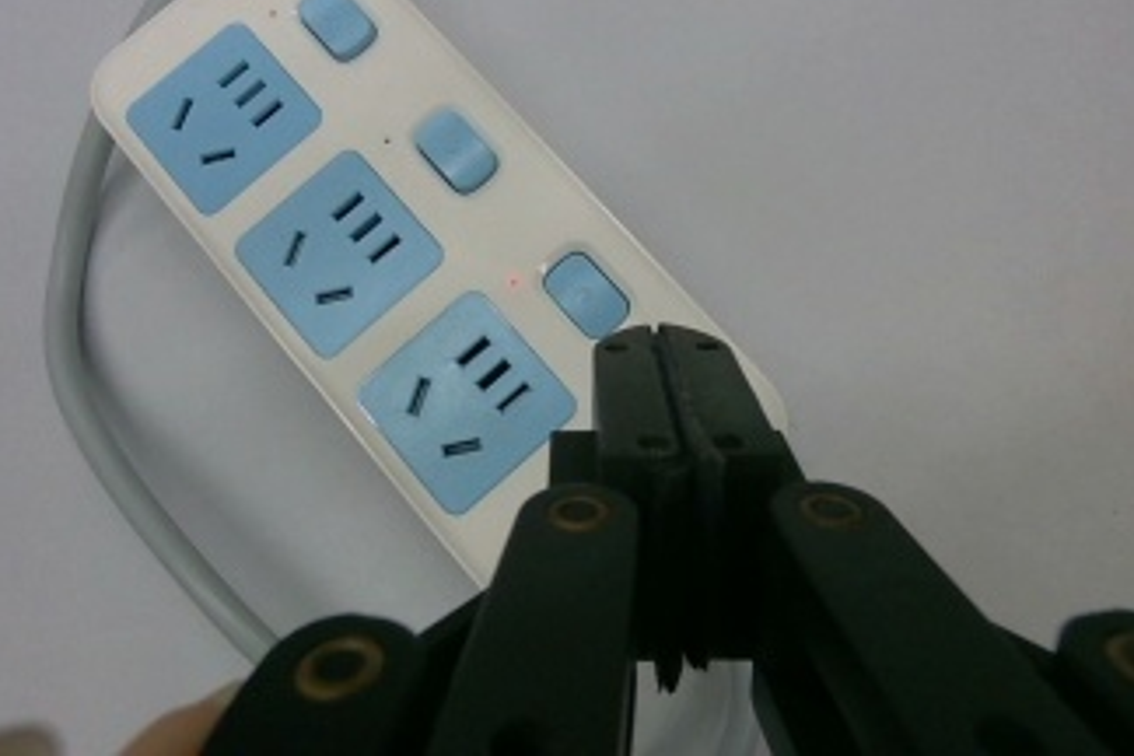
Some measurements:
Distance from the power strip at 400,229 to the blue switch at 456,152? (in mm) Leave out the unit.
20
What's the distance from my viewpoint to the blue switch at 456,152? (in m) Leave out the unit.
0.16
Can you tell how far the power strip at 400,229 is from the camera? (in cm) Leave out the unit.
16
